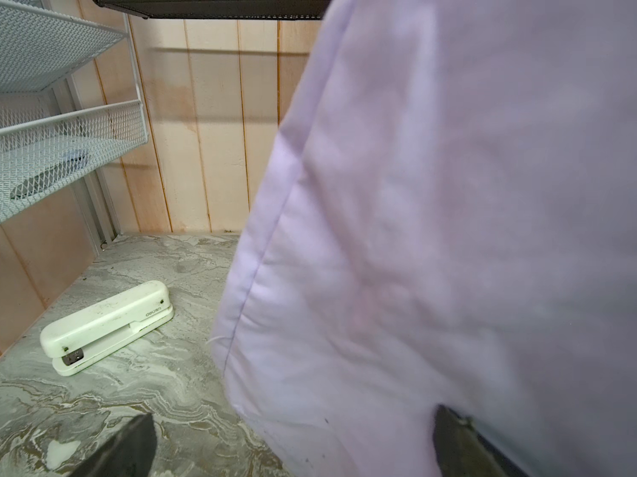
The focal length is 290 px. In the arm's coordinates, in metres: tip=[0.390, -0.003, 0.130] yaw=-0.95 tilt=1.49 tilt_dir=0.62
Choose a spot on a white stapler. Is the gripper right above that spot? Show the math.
White stapler: pixel (109, 322)
Spot straight below the gripper: below the image
Gap right in the image ≈ -0.166 m
Gap up in the image ≈ 0.137 m
Image right, in the arm's axes = (cos(yaw), sin(yaw)) = (cos(-0.95), sin(-0.95)) = (0.582, -0.813)
Image up, in the arm's axes = (-sin(yaw), cos(yaw)) = (0.813, 0.582)
Move = gap right · image right + gap up · image up = -0.166 · (0.582, -0.813) + 0.137 · (0.813, 0.582) = (0.015, 0.215) m
Goal = tip + move = (0.390, -0.003) + (0.015, 0.215) = (0.405, 0.212) m
Length of the move = √(0.015² + 0.215²) = 0.216 m
Lined up (within 0.02 m)? 0.216 ≥ 0.02, so no
